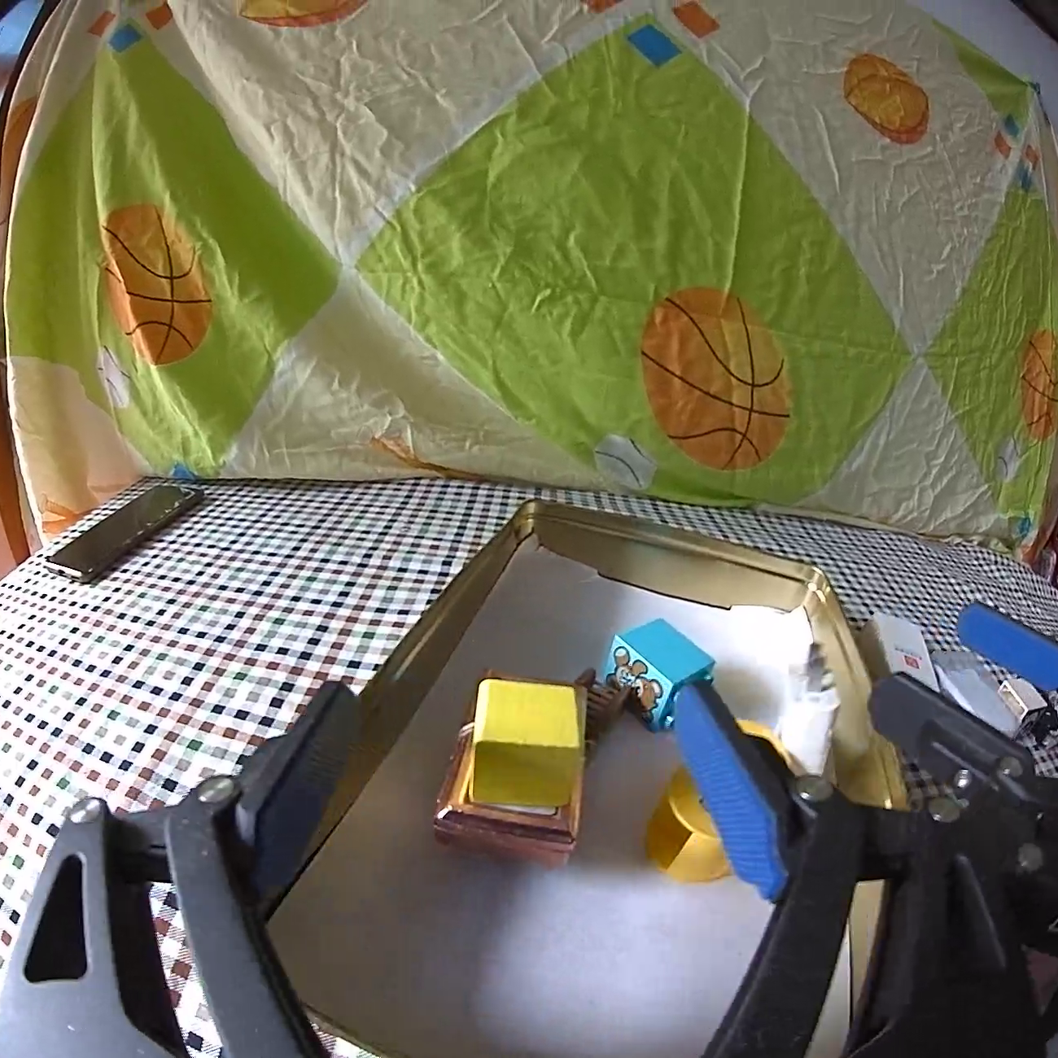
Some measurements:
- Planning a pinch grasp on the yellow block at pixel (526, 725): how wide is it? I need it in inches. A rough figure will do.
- 1in
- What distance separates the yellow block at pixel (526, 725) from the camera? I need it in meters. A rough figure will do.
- 0.13m
